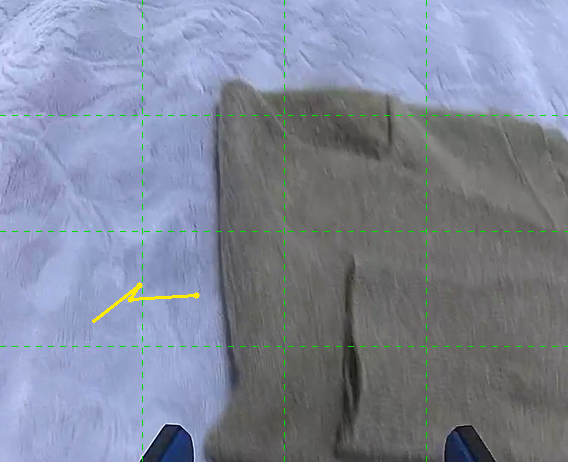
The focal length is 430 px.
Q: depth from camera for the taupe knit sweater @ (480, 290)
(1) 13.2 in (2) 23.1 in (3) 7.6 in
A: (3)
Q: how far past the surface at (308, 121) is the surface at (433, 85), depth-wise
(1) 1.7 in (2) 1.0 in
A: (1)
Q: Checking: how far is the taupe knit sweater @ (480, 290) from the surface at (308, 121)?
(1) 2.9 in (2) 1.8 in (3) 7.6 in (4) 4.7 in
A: (4)
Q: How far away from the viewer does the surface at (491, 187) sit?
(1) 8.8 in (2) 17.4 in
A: (1)
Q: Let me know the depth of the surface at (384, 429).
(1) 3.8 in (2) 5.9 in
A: (2)
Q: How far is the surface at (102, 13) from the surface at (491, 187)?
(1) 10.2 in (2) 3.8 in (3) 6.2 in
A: (1)
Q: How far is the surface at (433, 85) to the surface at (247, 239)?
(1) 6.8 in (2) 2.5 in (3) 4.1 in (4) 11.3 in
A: (1)
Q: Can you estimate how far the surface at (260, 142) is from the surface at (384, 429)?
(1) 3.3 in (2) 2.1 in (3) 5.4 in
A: (3)
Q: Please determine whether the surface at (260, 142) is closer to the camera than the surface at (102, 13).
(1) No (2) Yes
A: (2)
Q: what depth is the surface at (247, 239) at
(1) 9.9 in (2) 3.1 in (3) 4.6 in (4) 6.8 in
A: (4)
